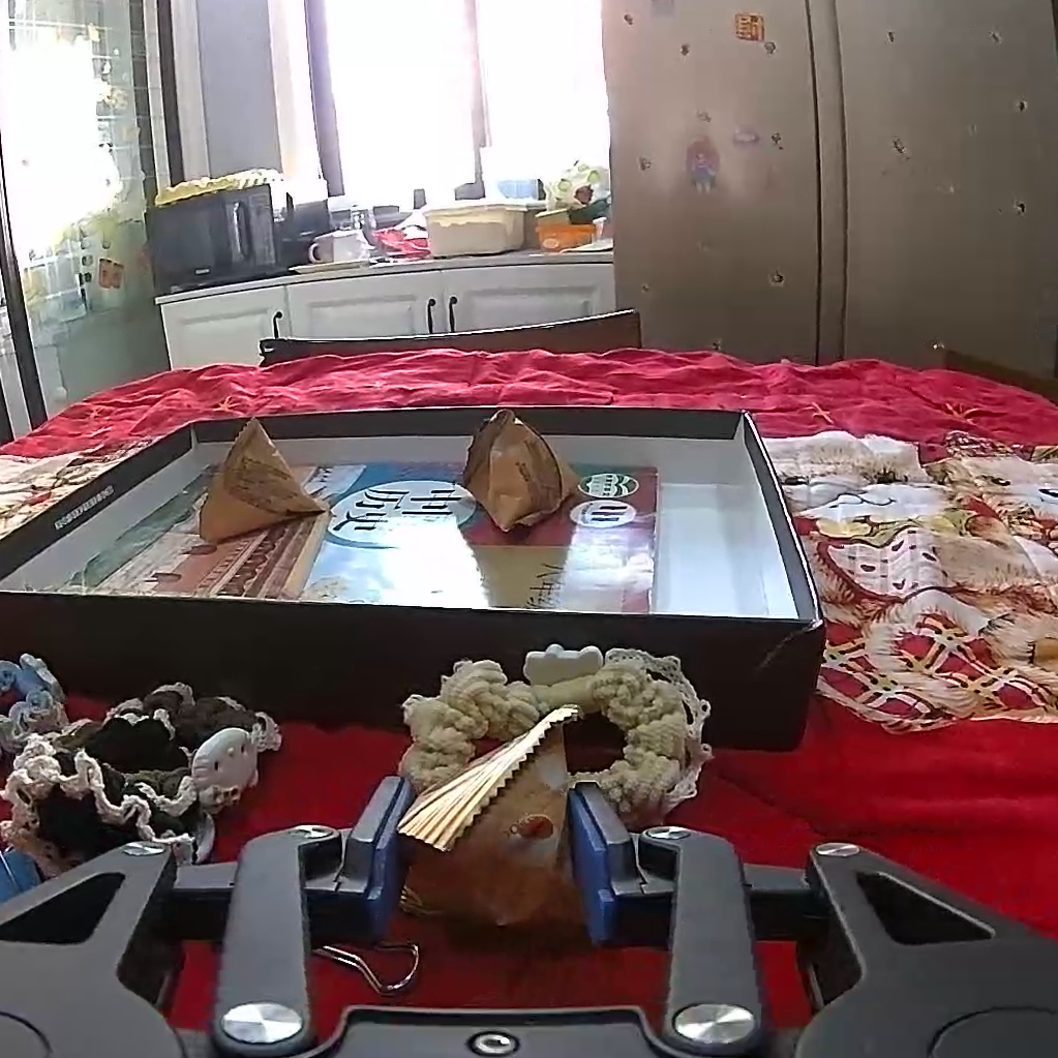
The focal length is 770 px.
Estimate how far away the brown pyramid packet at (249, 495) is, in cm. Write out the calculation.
Real span ≈ 5.2 cm
Edges: (201, 535), (287, 465)
Span in the image = √((287 - 201)² + (535 - 465)²) = 111 px
Depth = focal length · real span / span in the image = 770 · 5.2 / 111 = 36.1 cm
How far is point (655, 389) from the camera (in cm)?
56.1
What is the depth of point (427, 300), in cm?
182.7
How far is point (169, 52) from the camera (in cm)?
186.9
